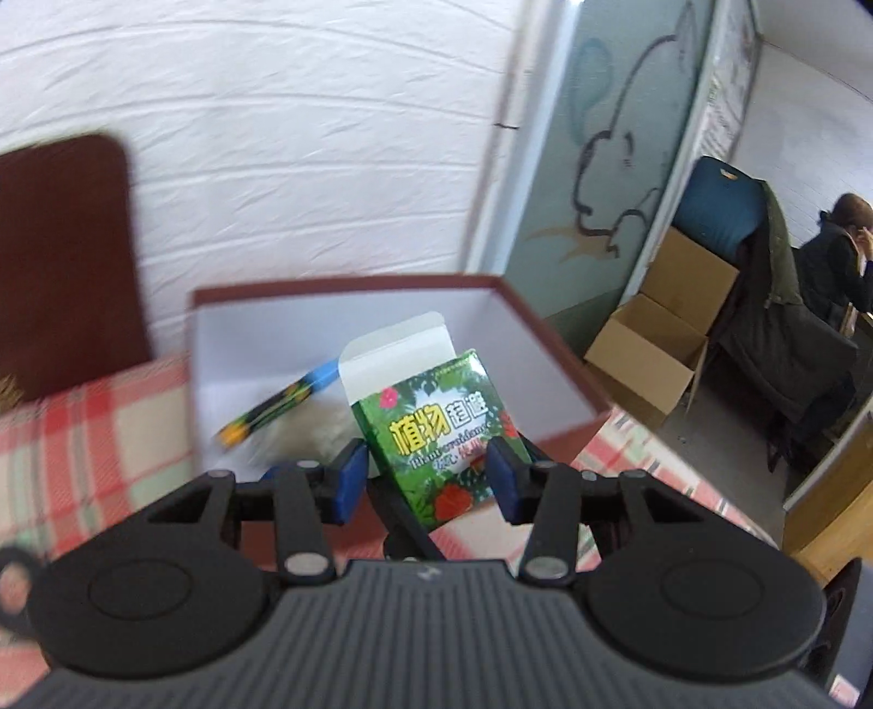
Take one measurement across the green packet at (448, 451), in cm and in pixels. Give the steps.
Real size: about 5.3 cm
Endpoints: (410, 378), (476, 503)
Apparent size = sqrt((476 - 410)^2 + (503 - 378)^2) = 141 px
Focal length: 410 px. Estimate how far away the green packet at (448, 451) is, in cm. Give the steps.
Distance = focal length * real size / apparent size = 410 * 5.3 / 141 = 15.4 cm
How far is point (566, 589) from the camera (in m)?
0.055
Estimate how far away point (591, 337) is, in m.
1.384
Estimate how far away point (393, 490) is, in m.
0.142
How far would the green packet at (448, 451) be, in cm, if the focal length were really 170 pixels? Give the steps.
Distance = focal length * real size / apparent size = 170 * 5.3 / 141 = 6.4 cm
